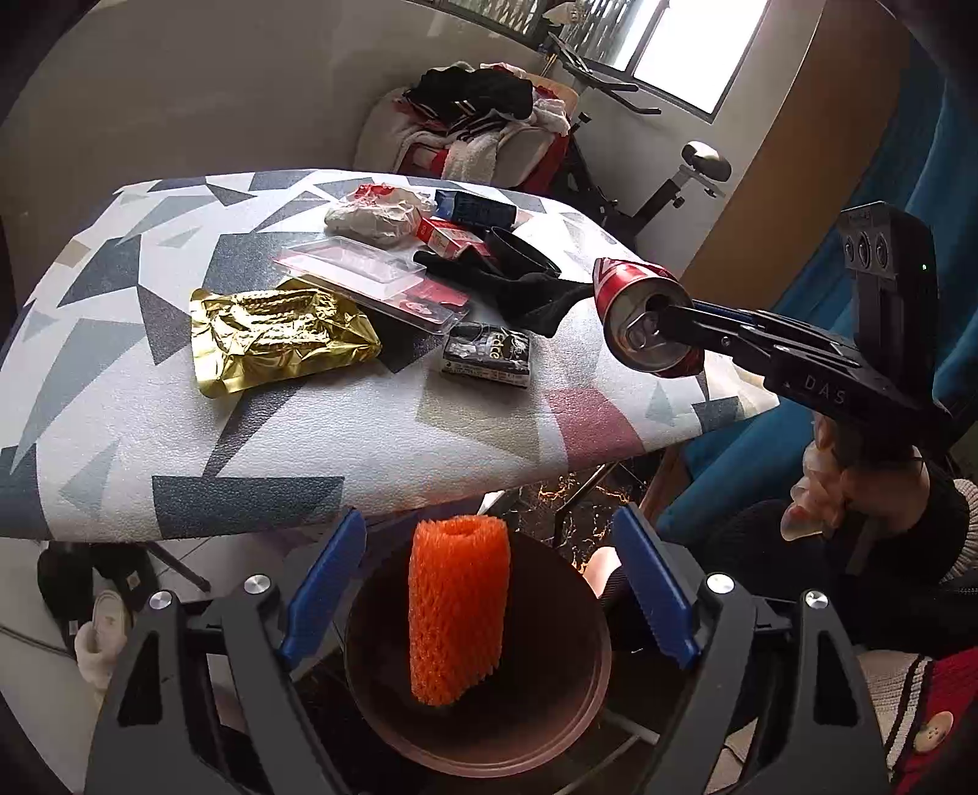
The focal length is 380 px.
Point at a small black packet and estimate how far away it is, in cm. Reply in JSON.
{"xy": [489, 354], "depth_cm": 27.2}
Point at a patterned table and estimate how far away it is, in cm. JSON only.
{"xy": [184, 428], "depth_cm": 17.4}
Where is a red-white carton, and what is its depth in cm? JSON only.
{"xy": [450, 235], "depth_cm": 36.3}
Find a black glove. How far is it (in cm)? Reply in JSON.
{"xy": [520, 287], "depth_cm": 32.1}
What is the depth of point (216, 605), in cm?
6.6
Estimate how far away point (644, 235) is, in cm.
136.5
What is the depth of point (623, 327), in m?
0.19
